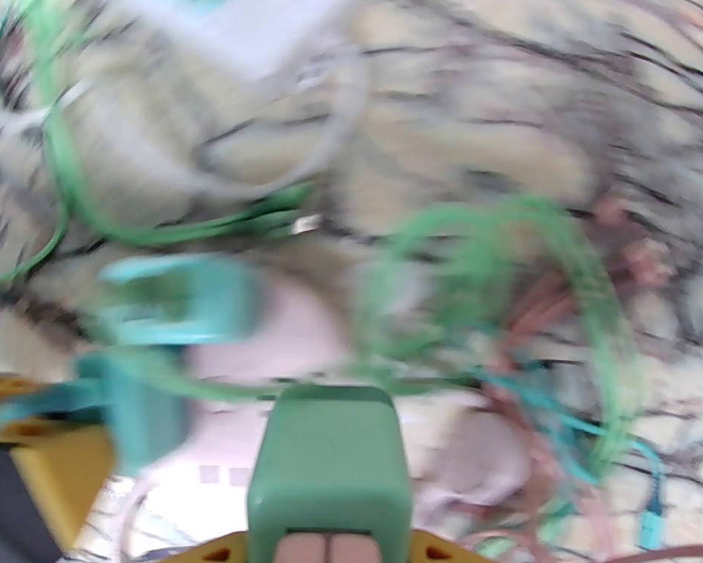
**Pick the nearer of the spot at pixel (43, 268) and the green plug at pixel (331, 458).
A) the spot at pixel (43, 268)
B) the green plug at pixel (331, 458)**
B)

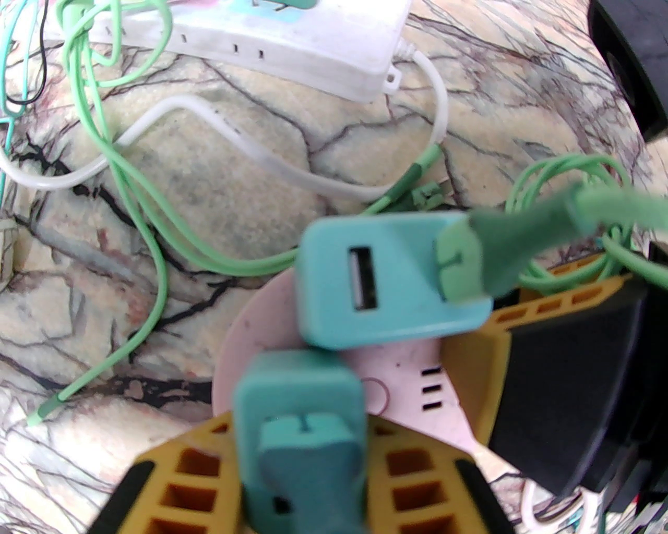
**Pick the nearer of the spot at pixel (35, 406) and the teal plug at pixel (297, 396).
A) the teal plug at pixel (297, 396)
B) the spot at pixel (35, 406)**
A)

